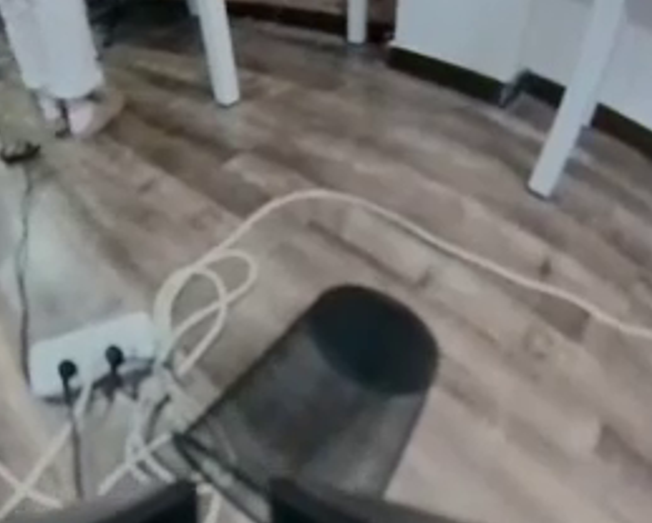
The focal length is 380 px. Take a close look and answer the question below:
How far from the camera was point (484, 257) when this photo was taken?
2.426 ft

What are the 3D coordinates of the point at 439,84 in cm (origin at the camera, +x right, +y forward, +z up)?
(39.3, 124.0, 58.9)

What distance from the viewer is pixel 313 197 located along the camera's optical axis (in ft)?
2.723

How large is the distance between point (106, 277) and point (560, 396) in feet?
2.727

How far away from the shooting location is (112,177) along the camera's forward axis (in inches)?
34.47

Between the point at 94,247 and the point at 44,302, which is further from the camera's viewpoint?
the point at 94,247

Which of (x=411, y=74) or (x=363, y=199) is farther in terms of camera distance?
(x=411, y=74)

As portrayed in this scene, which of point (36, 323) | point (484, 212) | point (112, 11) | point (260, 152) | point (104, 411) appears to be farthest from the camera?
point (112, 11)

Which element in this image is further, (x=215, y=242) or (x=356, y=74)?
(x=356, y=74)

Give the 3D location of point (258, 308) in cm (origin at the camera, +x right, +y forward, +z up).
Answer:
(-11.4, 63.3, -7.9)

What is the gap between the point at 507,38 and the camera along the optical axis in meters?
1.019

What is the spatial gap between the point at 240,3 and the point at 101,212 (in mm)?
1561

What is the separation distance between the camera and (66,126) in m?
1.065

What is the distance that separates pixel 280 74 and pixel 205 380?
1.129 m

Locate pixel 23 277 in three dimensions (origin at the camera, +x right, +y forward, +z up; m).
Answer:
(-0.645, 0.645, -0.025)

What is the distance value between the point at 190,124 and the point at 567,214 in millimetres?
1020

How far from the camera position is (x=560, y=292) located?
694 millimetres

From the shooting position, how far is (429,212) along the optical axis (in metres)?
0.815

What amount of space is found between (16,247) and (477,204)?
1.070 metres

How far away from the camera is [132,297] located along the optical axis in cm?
62.8

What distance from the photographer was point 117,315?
601mm

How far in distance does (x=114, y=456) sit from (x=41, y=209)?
0.701 m

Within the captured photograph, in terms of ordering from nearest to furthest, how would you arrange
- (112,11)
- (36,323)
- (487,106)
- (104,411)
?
(104,411)
(36,323)
(487,106)
(112,11)
